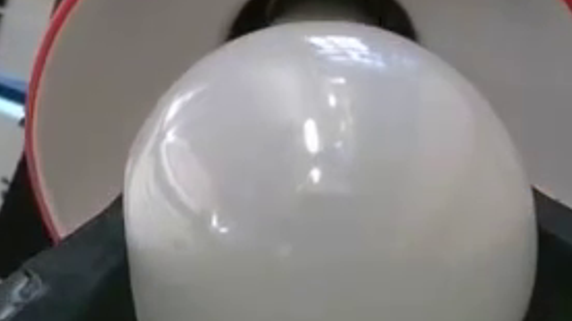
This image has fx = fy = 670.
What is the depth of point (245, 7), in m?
0.13
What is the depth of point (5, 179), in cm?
315.4
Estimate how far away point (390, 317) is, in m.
0.08
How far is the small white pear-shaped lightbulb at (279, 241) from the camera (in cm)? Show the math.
Actual size ≈ 5.0 cm
Opposite edges: (130, 255), (536, 218)
Apparent size = √((536 − 130)² + (255 − 218)²) = 408 px
Depth = focal length × actual size ÷ apparent size = 670 × 5.0 ÷ 408 = 8.2 cm
